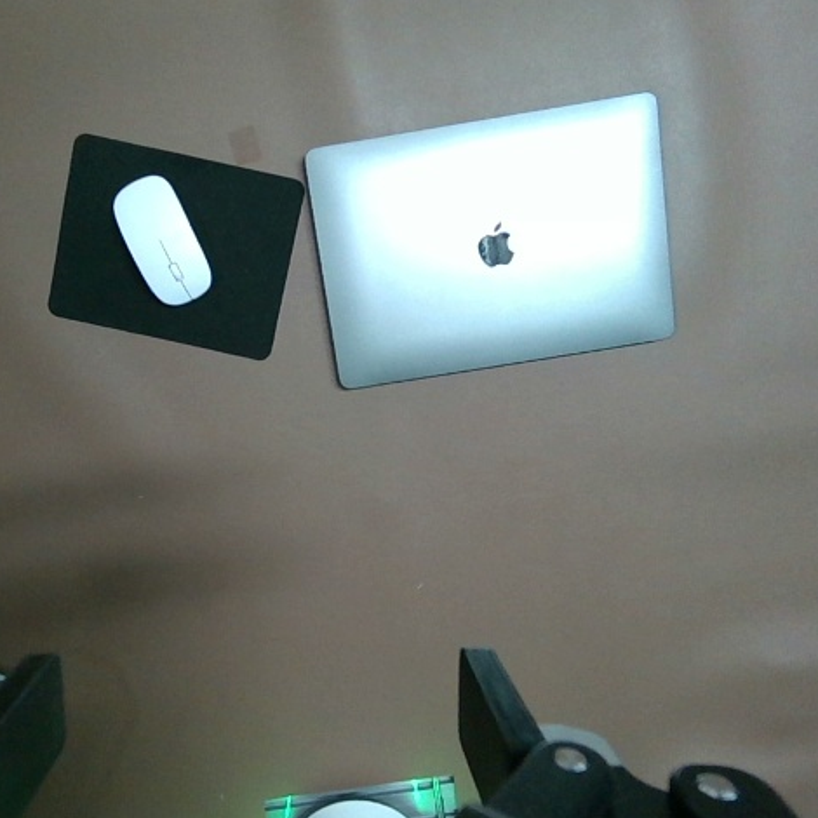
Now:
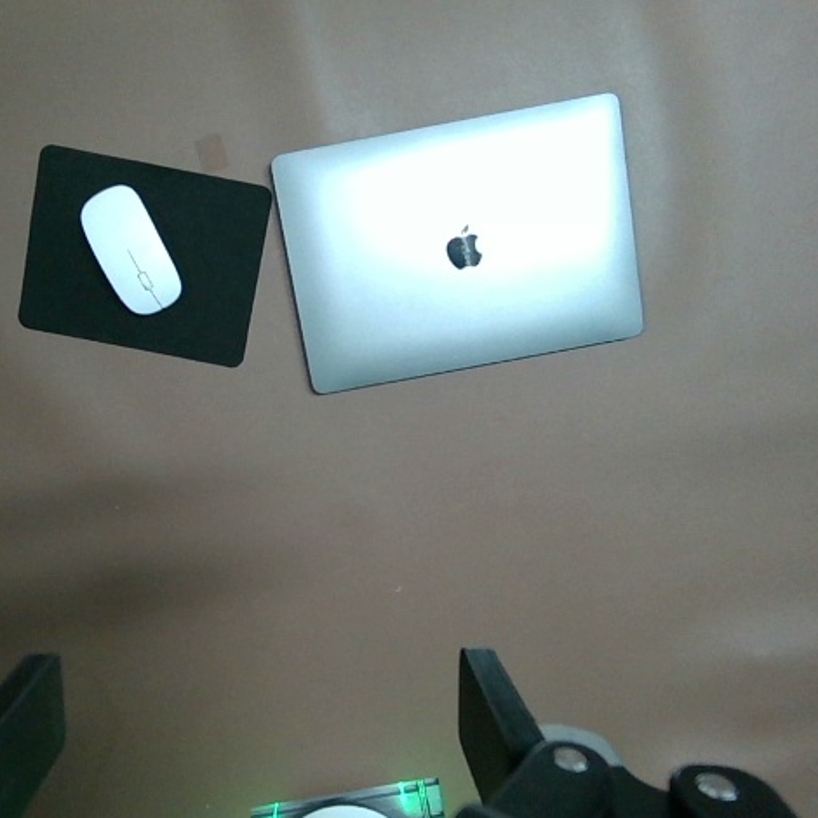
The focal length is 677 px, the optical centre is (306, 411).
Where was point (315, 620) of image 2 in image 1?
[336, 615]
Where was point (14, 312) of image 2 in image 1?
[44, 300]
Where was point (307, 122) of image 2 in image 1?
[341, 116]
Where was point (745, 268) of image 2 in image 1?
[780, 273]
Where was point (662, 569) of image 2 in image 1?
[685, 574]
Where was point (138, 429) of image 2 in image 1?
[164, 419]
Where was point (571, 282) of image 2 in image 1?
[603, 283]
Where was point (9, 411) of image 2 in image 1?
[37, 398]
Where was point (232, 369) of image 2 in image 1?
[259, 362]
